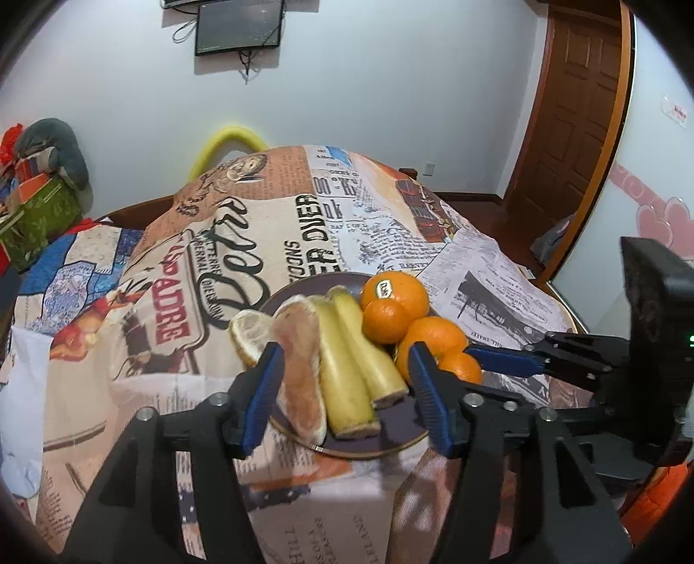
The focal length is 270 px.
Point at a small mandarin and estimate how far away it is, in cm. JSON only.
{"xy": [384, 321], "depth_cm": 19.5}
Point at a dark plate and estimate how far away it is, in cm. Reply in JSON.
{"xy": [391, 438], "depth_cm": 17.6}
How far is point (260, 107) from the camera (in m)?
1.068
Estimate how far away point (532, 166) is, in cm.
160.1
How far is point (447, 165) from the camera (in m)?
1.716
